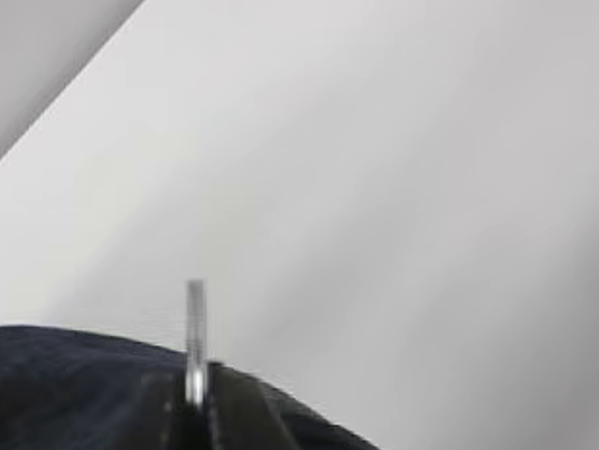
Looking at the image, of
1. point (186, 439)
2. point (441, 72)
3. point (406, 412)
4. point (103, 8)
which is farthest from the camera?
point (103, 8)

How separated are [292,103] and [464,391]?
0.856ft

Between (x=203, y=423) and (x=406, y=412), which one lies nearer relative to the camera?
(x=203, y=423)

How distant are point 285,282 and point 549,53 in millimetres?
164

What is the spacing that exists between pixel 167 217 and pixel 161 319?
8.8cm

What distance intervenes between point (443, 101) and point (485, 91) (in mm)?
23

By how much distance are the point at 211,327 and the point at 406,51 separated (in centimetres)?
19.0

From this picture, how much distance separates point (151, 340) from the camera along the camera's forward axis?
49.9cm

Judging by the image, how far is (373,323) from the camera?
1.349 feet

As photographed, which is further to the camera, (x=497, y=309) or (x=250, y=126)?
(x=250, y=126)

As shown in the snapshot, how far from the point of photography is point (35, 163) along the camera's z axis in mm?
758

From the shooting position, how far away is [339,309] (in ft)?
1.407

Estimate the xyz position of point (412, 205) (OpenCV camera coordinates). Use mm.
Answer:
(52, -9, 446)

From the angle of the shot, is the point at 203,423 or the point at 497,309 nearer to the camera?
the point at 203,423

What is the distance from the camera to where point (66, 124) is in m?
0.769

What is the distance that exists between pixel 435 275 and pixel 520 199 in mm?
47

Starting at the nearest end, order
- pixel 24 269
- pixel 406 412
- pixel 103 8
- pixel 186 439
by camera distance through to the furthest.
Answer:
pixel 186 439, pixel 406 412, pixel 24 269, pixel 103 8

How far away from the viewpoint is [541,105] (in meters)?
0.440

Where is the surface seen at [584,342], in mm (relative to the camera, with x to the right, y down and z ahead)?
(99, 41, 345)

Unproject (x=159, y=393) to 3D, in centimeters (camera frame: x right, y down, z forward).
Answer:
(-1.6, 1.9, 10.8)

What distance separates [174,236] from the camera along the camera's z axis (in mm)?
553

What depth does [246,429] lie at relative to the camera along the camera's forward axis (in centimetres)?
9.9

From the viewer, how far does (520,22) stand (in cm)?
49.0
